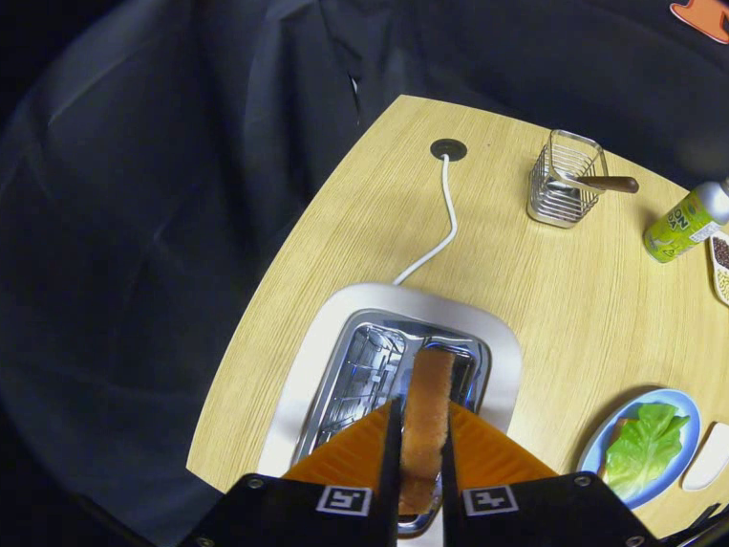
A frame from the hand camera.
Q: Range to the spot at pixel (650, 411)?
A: 21.1 cm
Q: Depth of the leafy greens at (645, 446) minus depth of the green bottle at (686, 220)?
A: -3.6 cm
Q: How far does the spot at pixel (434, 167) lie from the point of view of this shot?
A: 43.6 cm
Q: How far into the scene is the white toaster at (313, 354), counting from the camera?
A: 18.5 cm
